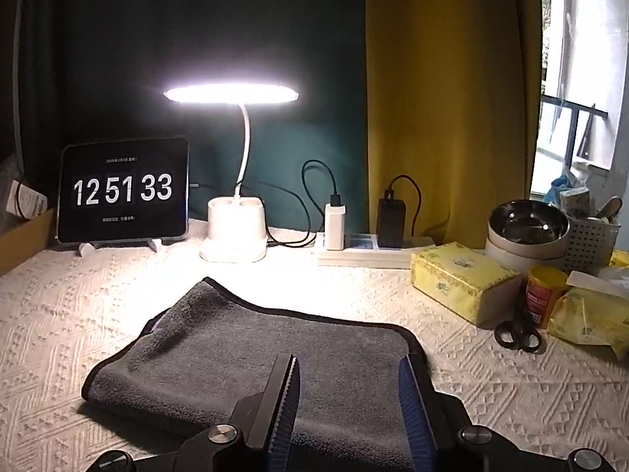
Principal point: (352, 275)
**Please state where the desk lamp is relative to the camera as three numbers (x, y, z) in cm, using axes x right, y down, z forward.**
[-17.5, -6.9, 56.2]

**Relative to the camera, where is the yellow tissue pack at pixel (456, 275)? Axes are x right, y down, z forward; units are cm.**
[12.8, 1.3, 43.6]

